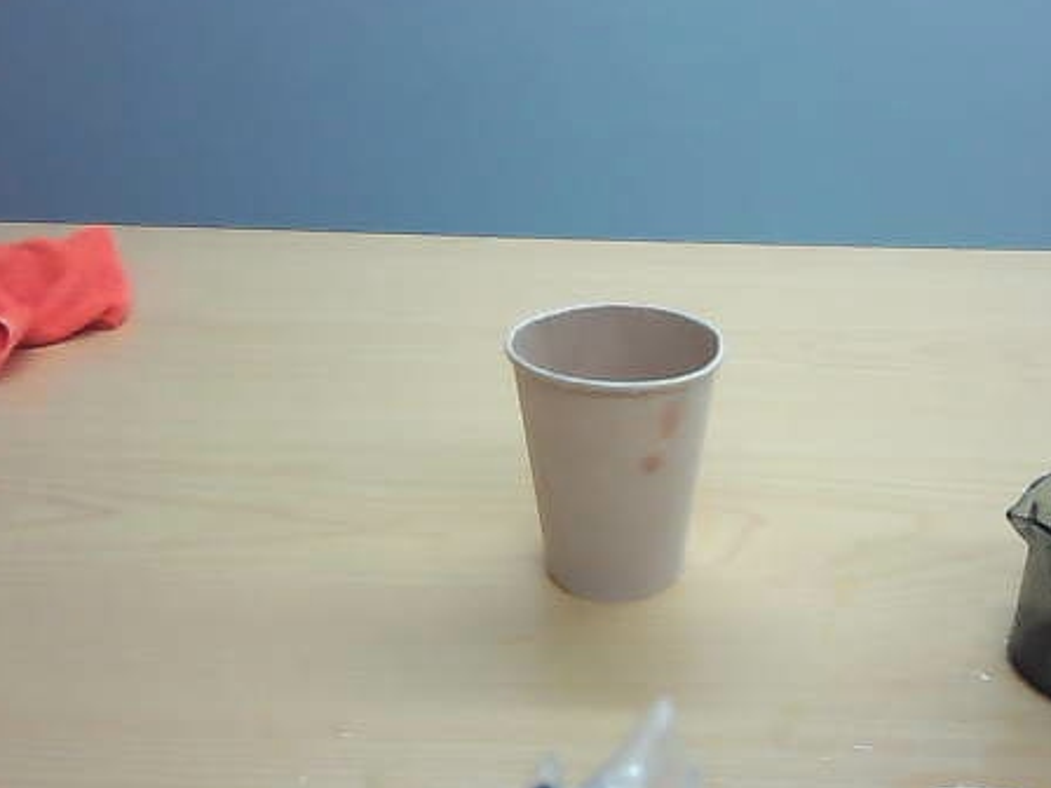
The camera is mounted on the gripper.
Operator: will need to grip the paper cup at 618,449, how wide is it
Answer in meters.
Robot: 0.06 m
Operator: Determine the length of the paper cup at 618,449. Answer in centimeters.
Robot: 11 cm
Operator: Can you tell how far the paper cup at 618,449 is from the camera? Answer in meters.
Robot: 0.36 m
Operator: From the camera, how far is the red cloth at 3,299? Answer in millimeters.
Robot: 570 mm
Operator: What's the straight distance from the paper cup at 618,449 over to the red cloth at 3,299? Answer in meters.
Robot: 0.41 m
